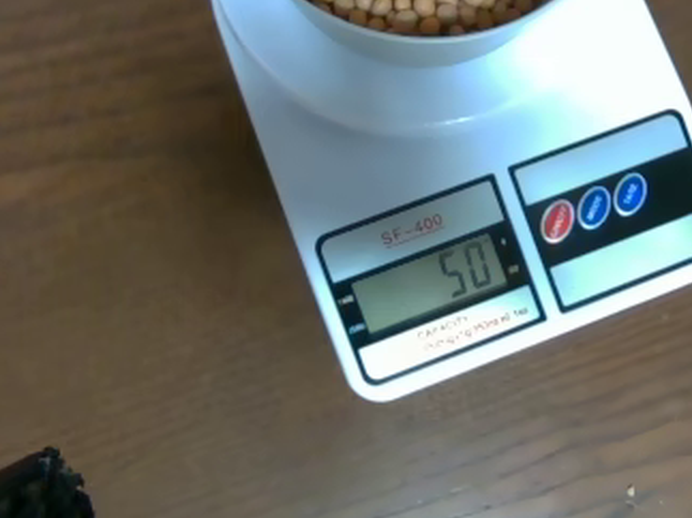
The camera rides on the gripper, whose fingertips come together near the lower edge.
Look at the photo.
The side-to-side move that centers the gripper on the white scale seen at column 500, row 193 is 2.8cm to the right.
The along-axis distance from the fingertips to the white scale seen at column 500, row 193 works out to 16.7cm.
